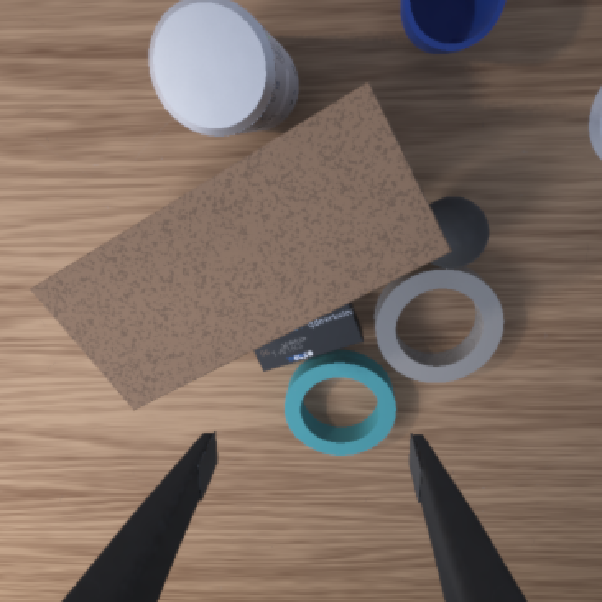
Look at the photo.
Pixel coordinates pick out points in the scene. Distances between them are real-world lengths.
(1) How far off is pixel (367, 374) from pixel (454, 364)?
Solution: Around 0.079 m.
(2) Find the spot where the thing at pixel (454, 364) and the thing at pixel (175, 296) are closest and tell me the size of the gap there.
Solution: Around 0.054 m.
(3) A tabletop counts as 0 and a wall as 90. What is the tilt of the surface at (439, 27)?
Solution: Around 0°.
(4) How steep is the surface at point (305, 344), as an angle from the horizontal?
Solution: Around 0°.
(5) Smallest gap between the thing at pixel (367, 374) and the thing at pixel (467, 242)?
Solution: Around 0.115 m.
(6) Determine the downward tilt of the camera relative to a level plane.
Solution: Around 66°.
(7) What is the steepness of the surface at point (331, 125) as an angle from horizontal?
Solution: Around 0°.
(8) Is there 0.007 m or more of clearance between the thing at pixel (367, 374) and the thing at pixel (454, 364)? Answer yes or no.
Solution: Yes.
